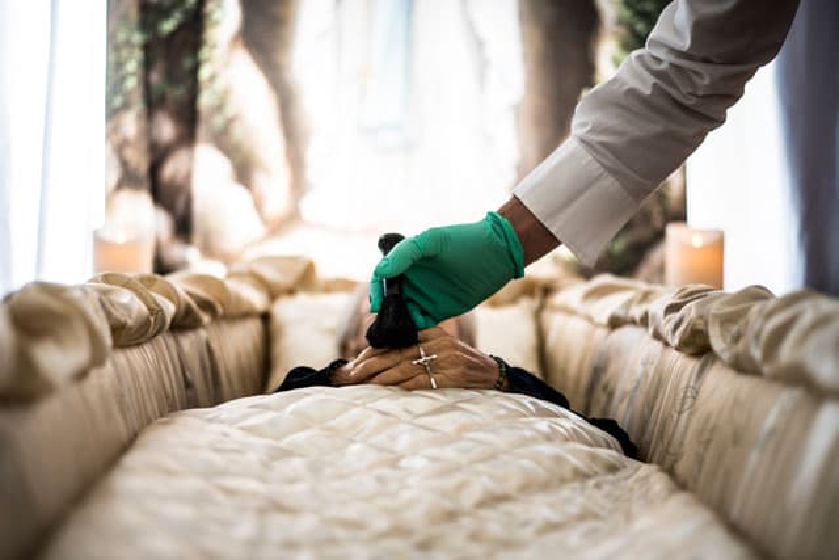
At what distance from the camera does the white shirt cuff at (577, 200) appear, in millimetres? Approximately 1237 millimetres
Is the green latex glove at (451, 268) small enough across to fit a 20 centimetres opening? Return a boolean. True
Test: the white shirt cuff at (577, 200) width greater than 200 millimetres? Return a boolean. False
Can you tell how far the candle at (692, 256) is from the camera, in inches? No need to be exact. Approximately 71 inches
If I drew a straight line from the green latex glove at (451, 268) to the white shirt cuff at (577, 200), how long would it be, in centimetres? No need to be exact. Approximately 14 centimetres
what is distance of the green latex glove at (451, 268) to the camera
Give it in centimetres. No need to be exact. Approximately 124 centimetres
